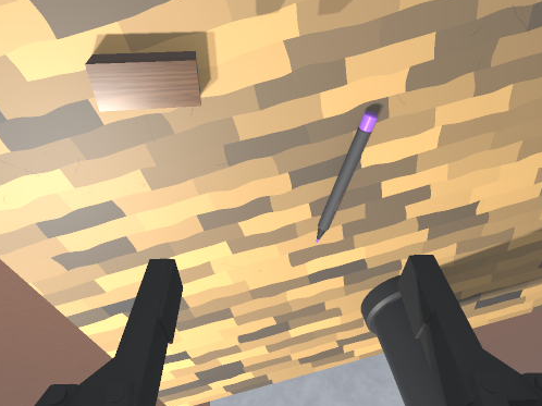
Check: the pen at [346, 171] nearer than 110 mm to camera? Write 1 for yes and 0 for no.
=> 0
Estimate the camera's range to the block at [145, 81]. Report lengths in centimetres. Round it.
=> Roughly 19 cm.
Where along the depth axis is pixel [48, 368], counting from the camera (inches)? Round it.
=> Roughly 61 in.
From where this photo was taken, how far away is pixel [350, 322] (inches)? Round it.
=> Roughly 16 in.
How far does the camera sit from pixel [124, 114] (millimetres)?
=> Roughly 213 mm.
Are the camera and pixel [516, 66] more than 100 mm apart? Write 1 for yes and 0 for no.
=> 1
